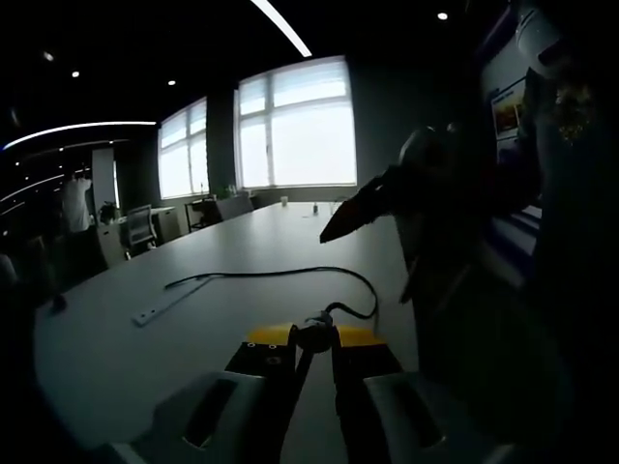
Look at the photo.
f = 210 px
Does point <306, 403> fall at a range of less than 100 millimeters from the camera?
No.
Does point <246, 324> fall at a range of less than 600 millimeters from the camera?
Yes.
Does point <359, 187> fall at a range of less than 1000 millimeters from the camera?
No.
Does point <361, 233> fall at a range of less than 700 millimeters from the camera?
No.
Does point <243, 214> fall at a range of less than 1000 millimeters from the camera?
No.
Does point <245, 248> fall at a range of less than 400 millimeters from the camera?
No.
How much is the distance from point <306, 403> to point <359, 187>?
Roughly 2360 millimeters.
